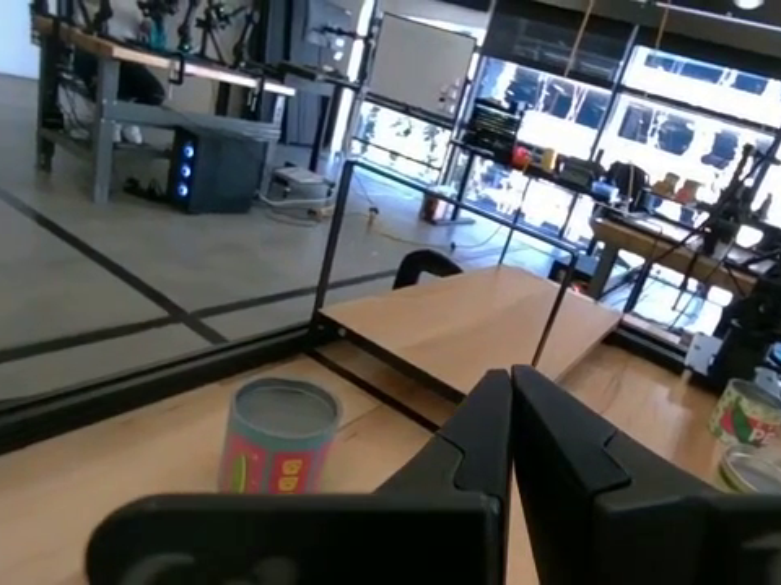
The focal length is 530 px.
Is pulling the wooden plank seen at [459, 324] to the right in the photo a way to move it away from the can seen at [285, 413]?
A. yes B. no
A. yes
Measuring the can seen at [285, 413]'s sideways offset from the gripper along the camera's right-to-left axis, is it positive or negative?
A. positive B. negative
A. positive
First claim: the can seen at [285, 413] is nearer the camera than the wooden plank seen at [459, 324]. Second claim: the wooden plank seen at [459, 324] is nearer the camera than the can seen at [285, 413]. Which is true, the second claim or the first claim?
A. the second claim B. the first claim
B. the first claim
